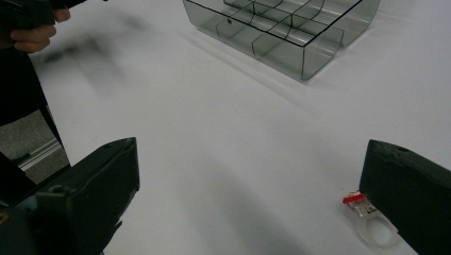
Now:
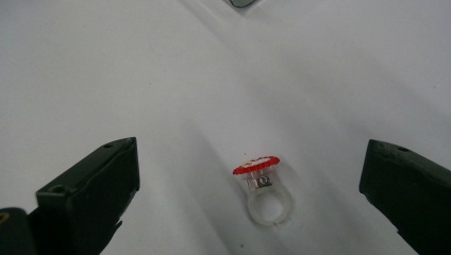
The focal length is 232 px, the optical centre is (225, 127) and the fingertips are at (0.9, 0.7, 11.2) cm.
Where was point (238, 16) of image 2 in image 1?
[303, 86]
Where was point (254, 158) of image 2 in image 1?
[352, 191]
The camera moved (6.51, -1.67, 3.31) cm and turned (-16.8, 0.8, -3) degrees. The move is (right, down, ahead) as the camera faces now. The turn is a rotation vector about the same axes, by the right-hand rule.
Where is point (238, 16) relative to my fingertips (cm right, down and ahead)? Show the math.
Same point in image 1: (303, 86)
Lens distortion: small
Without the rotation = (303, 86) rotated by (16.8, -0.8, 3) degrees = (311, 15)
Parallax in x = 311 - 238 = 73 px
Pixels from centre = 311 - 225 = 86 px
Depth = (focal length * move right - pixels from centre * move ahead) / parallax = (232 * 6.51 - 86 * 3.31) / 73 = (1510.32 - 284.66) / 73 = 1225.66 / 73 = 16.8 cm
Right of the camera = (x - centre x) * depth / focal length = (238 - 225) * 16.8 / 232 = 0.9 cm
Down from the camera = (y - centre y) * depth / focal length = (16 - 127) * 16.8 / 232 = -8.0 cm
Offset = (right, down, depth) - fingertips = (0.9, -8.0, 16.8) - (0.9, 0.7, 11.2) = (0.0, -8.7, 5.6) cm
Would closing now pinch that exact spot? no
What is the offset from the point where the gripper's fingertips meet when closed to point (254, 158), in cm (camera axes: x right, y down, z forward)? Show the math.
Same point in image 1: (352, 191)
Lens distortion: small
Without the rotation = (352, 191) rotated by (16.8, -0.8, 3) degrees = (341, 127)
Parallax in x = 341 - 254 = 87 px
Pixels from centre = 341 - 225 = 116 px
Depth = (focal length * move right - pixels from centre * move ahead) / parallax = (232 * 6.51 - 116 * 3.31) / 87 = (1510.32 - 383.96) / 87 = 1126.36 / 87 = 12.9 cm
Right of the camera = (x - centre x) * depth / focal length = (254 - 225) * 12.9 / 232 = 1.6 cm
Down from the camera = (y - centre y) * depth / focal length = (158 - 127) * 12.9 / 232 = 1.7 cm
Offset = (right, down, depth) - fingertips = (1.6, 1.7, 12.9) - (0.9, 0.7, 11.2) = (0.7, 1.0, 1.7) cm
Would closing now pinch that exact spot? maybe
